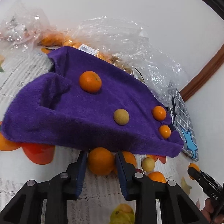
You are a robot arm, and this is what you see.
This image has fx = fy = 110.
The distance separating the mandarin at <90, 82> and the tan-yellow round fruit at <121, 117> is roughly 7.8 cm.
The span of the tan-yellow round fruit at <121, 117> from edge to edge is 2.6 cm.
